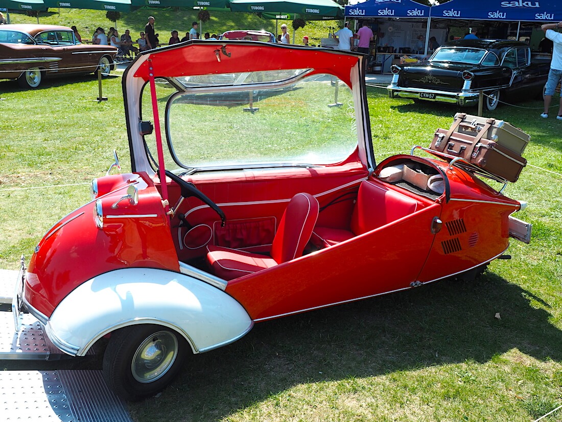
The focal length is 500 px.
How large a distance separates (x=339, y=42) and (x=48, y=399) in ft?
50.0

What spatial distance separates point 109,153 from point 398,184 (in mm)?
5373

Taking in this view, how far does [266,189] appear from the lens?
402cm

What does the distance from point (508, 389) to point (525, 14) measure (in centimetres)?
1402

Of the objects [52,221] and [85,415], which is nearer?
[85,415]

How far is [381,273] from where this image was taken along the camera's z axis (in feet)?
11.4

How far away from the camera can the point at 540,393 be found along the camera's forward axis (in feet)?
9.81

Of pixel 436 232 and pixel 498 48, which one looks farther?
pixel 498 48

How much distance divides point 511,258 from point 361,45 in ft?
46.8

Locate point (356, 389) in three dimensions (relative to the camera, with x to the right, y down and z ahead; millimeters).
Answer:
(455, 1068, 2992)

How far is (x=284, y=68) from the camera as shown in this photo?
3.57 metres

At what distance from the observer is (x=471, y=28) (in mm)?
19141

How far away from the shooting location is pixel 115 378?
106 inches

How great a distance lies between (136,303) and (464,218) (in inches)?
92.3

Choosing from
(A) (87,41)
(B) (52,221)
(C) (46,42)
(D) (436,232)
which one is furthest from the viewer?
(A) (87,41)

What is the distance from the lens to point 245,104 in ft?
13.1

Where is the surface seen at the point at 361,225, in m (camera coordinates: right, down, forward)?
(0.65, 0.12, 4.02)

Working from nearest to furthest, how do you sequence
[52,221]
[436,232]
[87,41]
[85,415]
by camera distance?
[85,415] < [436,232] < [52,221] < [87,41]

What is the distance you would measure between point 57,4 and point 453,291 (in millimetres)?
19053

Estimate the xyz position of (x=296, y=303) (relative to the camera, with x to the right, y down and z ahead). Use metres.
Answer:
(0.10, 0.60, 3.25)

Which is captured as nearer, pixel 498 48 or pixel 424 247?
pixel 424 247

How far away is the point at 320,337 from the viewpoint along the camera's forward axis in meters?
3.45

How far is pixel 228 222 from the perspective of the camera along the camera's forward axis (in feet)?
13.1
